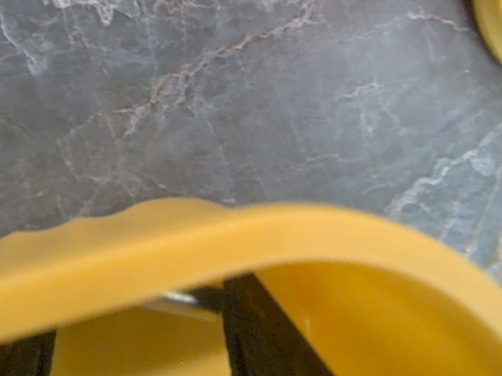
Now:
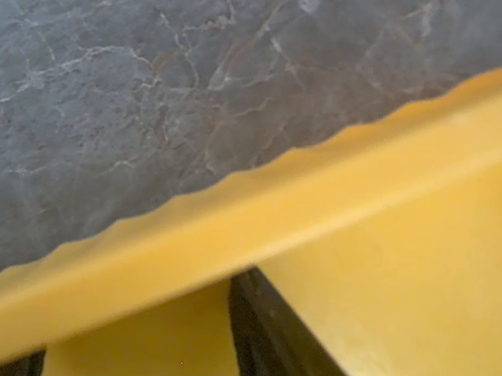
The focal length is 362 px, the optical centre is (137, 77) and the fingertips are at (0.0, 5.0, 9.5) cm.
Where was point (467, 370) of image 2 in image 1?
out of view
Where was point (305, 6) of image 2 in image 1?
[32, 67]
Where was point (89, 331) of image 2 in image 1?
out of view
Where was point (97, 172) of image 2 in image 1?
out of view
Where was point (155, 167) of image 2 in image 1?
out of view
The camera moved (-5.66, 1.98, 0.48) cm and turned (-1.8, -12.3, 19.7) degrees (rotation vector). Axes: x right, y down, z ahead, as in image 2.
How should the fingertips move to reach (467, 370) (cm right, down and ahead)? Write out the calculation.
In image 1: out of view, so can't triangulate
Estimated depth ≈ 9.0 cm
Right of the camera ≈ 8.2 cm
Down from the camera ≈ 6.8 cm
From the fingertips = (right, down, depth) − fingertips = (8.2, 6.8, 9.0) − (0.0, 5.0, 9.5) = (8.2, 1.8, -0.5) cm
If I closed now, would that point be between the fingertips? no
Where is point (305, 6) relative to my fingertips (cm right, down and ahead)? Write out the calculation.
In image 1: (32, 67)
Lens distortion: small
Without the rotation = (32, 67) rotated by (1.8, 12.3, -19.7) degrees = (112, 78)
Disparity in x = 112 − 305 = -193 px
Pixels from centre = 112 − 137 = -25 px
Depth = (focal length × move right − pixels from centre × move ahead) / disparity = (362 × (-5.66) − (-25) × 0.48) / (-193) = (-2048.92 − (-12)) / (-193) = -2036.92 / (-193) = 10.6 cm
Right of the camera ≈ 4.9 cm
Down from the camera ≈ -1.9 cm
From the fingertips = (right, down, depth) − fingertips = (4.9, -1.9, 10.6) − (0.0, 5.0, 9.5) = (4.9, -6.9, 1.1) cm
If I closed now, would that point be between the fingertips? no
